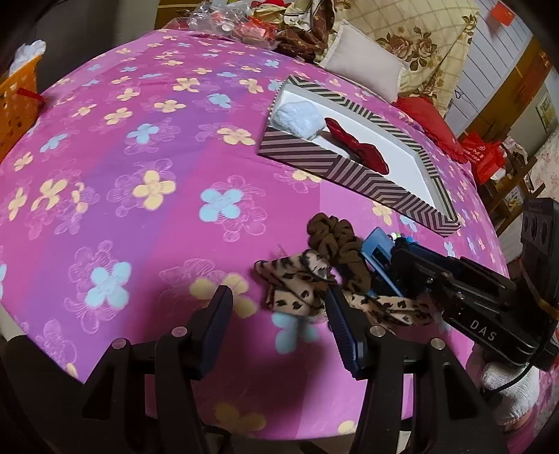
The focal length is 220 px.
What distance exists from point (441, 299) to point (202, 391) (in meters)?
0.165

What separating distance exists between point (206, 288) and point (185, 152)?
0.138 metres

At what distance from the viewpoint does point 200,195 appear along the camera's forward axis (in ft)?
0.560

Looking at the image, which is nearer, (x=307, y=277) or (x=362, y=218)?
(x=307, y=277)

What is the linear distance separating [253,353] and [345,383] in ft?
0.255

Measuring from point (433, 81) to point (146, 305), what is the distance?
1353 millimetres

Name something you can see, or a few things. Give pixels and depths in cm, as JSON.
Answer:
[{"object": "striped tray", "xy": [353, 175], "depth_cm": 22.0}]

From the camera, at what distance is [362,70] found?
2.262 ft

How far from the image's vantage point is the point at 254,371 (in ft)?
0.390

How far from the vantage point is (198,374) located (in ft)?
0.200

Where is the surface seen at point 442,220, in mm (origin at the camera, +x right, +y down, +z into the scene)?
(239, -21, 250)

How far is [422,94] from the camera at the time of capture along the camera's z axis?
0.775 metres

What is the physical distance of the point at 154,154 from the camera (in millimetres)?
175

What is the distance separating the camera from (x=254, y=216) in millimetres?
179

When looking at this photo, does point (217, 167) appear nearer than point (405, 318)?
No

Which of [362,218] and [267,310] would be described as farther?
[362,218]

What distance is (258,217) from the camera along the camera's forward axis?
179 mm

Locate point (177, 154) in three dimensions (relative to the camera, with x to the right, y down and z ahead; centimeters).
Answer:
(-10.1, -7.9, 18.4)
